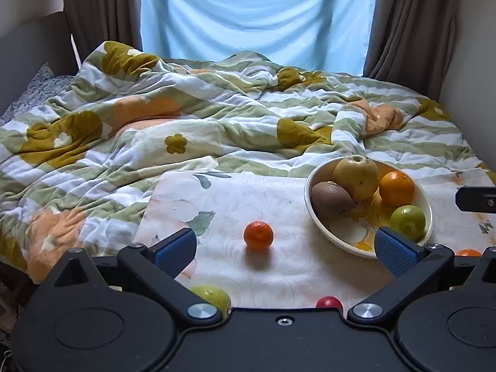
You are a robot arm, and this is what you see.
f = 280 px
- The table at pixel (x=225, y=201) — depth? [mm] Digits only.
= 407
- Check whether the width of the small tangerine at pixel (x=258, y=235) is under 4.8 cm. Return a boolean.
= True
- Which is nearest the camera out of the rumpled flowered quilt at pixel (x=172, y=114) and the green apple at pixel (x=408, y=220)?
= green apple
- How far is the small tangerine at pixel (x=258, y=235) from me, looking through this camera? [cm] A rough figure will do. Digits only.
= 33
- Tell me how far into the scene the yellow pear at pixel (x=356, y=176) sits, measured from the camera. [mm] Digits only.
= 391
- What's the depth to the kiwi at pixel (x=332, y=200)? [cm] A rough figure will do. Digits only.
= 37
